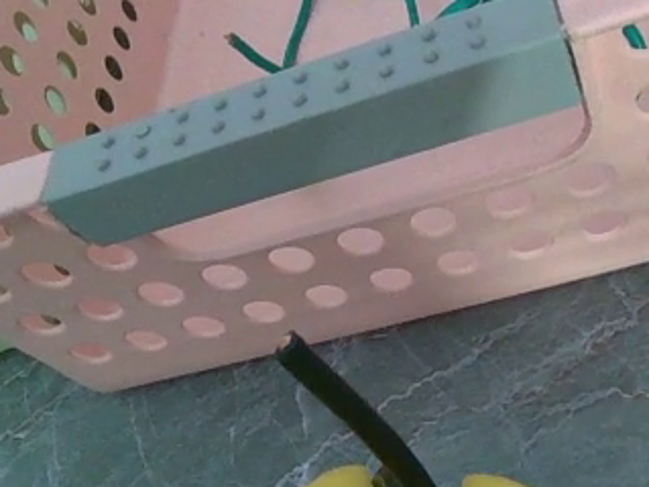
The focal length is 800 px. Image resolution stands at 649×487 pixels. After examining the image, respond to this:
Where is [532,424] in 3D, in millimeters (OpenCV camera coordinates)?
(42, 36, 157)

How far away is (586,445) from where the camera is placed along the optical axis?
0.15 metres

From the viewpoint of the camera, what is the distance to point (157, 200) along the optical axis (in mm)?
122

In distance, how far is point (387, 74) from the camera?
0.341 ft

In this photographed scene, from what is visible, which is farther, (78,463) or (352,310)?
(78,463)

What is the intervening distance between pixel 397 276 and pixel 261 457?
5.4 centimetres

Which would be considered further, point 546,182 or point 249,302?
point 249,302

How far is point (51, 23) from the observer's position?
0.24m

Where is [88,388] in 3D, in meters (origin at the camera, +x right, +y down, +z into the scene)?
(-0.060, 0.037, 0.218)

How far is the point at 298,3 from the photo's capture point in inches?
10.69

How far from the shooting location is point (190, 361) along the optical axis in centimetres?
19.3

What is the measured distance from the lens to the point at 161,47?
28.5cm

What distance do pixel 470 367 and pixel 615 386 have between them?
31 millimetres

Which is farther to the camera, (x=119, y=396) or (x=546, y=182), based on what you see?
(x=119, y=396)

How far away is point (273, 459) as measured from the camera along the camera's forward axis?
0.593 feet

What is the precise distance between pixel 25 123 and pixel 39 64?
22mm

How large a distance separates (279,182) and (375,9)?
0.491 ft

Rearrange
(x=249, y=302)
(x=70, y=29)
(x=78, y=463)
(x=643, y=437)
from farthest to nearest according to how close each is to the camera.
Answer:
(x=70, y=29) → (x=78, y=463) → (x=249, y=302) → (x=643, y=437)

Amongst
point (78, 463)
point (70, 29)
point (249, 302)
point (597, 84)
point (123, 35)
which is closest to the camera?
point (597, 84)

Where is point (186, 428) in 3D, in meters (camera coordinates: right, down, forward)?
(-0.032, 0.044, 0.196)

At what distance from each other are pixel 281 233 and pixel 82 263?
39 millimetres

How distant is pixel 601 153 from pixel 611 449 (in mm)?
58

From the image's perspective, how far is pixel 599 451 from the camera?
148 millimetres
